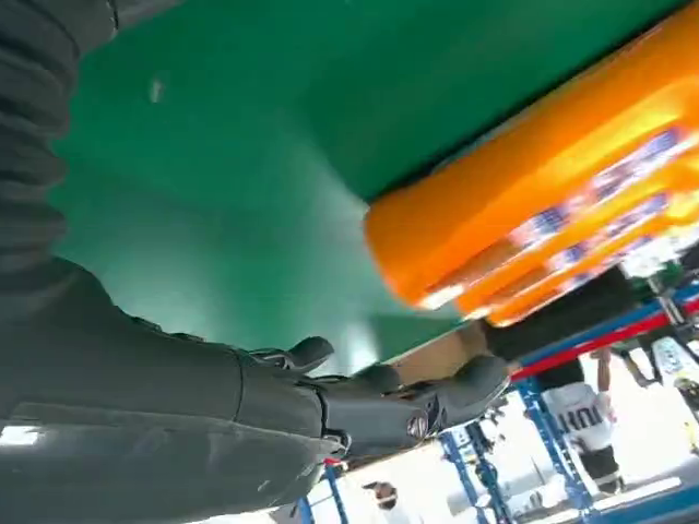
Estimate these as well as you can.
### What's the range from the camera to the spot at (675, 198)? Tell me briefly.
Estimated at 325mm.

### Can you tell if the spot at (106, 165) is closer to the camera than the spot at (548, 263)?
Yes.

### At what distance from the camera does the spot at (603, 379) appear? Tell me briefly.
Around 2219mm.

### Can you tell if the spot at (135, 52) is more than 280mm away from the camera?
No.

